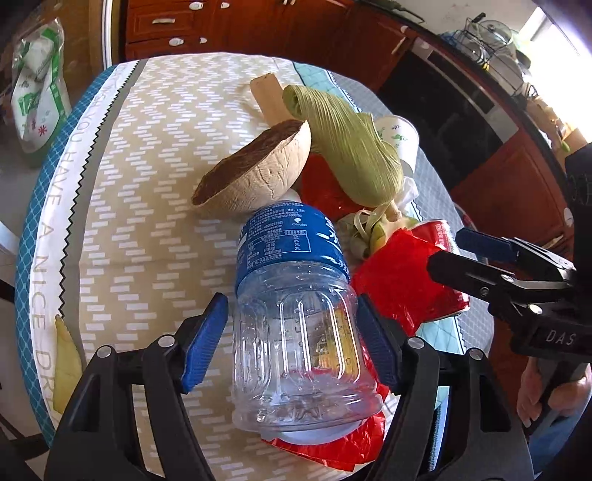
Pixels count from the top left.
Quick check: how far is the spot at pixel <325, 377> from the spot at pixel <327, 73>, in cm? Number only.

51.5

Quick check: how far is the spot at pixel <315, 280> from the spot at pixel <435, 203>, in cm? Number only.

30.6

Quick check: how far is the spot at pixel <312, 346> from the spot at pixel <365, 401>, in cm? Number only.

3.4

